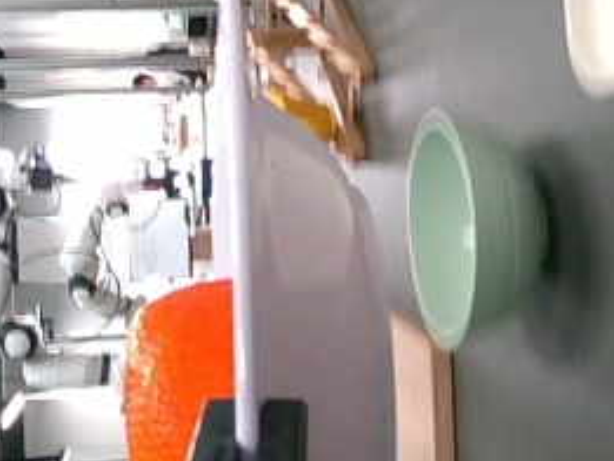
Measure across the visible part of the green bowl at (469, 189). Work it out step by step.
Physical span ≈ 11.2 cm
Opposite edges: (471, 125), (483, 327)
Span in pixels = √((483 - 471)² + (327 - 125)²) = 202 px
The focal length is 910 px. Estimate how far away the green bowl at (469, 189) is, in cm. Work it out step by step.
Depth = focal length · physical span / span in pixels = 910 · 11.2 / 202 = 50.5 cm
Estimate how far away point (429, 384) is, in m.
0.715
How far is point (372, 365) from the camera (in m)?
0.187
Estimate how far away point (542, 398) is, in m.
0.533
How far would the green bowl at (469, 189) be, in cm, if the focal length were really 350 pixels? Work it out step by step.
Depth = focal length · physical span / span in pixels = 350 · 11.2 / 202 = 19.4 cm
